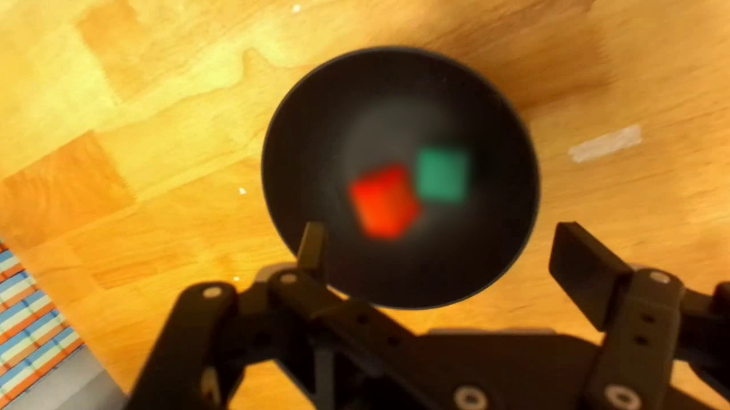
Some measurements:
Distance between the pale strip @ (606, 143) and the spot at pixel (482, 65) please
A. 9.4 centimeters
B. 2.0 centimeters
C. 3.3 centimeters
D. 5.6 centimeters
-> A. 9.4 centimeters
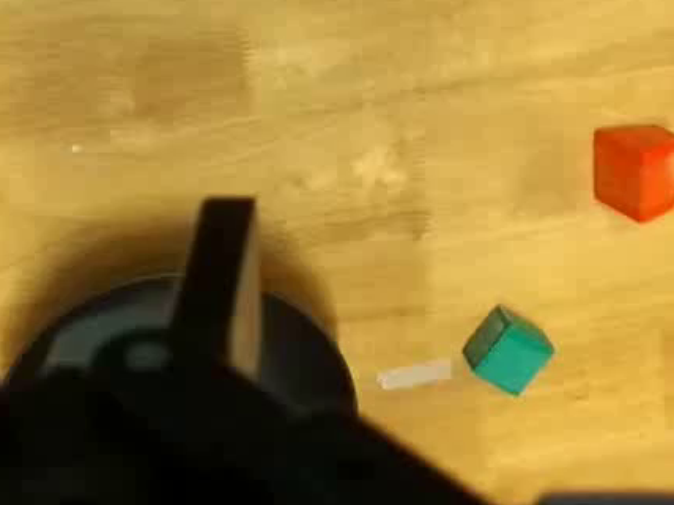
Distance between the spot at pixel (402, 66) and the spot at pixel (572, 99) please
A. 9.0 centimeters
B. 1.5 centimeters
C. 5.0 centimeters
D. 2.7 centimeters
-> A. 9.0 centimeters
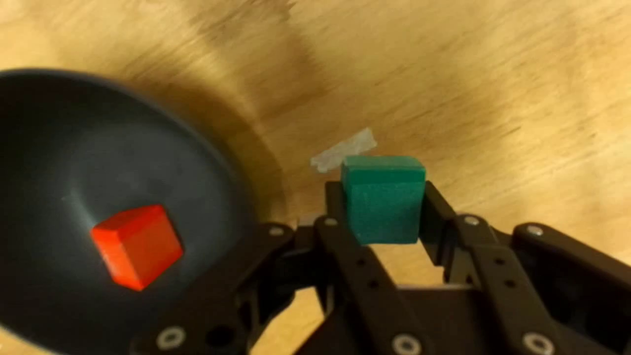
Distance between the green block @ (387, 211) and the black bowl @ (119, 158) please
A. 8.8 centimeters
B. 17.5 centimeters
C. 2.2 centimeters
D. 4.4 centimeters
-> B. 17.5 centimeters
